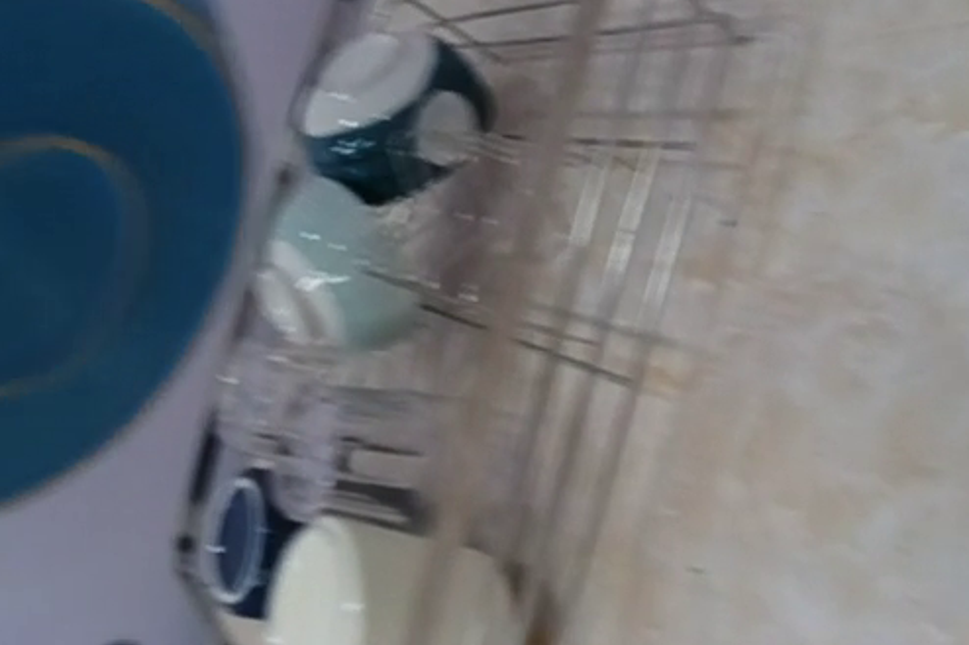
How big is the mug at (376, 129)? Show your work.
True size ≈ 10.3 cm
Opposite edges: (329, 177), (456, 50)
Size in the image = √((456 − 329)² + (177 − 50)²) = 180 px
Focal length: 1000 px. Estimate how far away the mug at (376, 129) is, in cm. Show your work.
Distance = focal length × true size / size in the image = 1000 × 10.3 / 180 = 57.2 cm
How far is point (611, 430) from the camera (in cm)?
46.8
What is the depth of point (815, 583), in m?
0.349
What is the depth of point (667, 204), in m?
0.484
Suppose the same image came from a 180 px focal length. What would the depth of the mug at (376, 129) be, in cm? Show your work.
Distance = focal length × true size / size in the image = 180 × 10.3 / 180 = 10.3 cm
